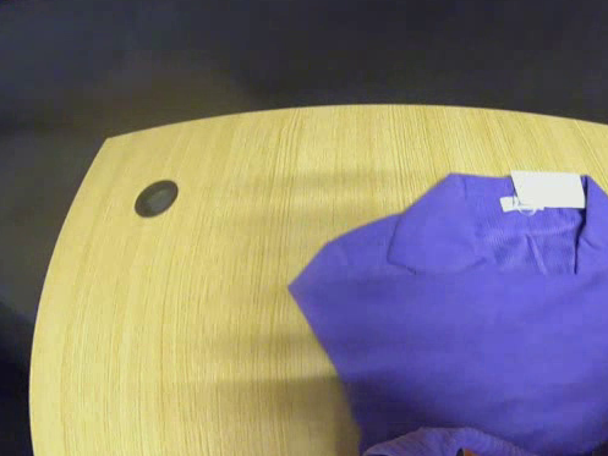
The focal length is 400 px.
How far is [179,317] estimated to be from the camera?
38.3 cm

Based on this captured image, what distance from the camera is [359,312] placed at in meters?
0.34

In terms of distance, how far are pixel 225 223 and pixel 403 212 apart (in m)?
0.20

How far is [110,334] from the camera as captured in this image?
1.267 ft

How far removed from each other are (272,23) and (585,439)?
0.55 metres

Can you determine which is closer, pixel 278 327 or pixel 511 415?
pixel 511 415

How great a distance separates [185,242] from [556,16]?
1.586ft

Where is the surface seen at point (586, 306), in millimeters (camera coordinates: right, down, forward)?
(266, 78, 294)

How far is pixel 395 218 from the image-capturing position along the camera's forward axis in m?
0.40

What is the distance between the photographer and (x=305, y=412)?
296 millimetres

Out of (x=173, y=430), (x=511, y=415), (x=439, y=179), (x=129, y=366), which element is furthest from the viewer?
(x=439, y=179)

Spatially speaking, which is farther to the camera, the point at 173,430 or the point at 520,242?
the point at 520,242

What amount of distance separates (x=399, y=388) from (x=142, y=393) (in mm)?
253

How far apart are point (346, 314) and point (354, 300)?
0.02m

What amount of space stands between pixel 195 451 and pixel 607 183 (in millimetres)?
593

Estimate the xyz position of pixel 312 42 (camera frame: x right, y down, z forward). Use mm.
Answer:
(-11, -234, 396)

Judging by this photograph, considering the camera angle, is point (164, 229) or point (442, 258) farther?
point (164, 229)

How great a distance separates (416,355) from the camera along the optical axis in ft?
0.99

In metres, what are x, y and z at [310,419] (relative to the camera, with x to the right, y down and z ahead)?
(-0.005, 0.177, 0.291)

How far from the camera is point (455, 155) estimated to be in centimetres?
45.9

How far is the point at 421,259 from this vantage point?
0.36 metres

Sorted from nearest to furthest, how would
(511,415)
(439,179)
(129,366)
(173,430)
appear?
(511,415), (173,430), (129,366), (439,179)

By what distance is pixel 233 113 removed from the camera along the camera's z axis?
0.54 m
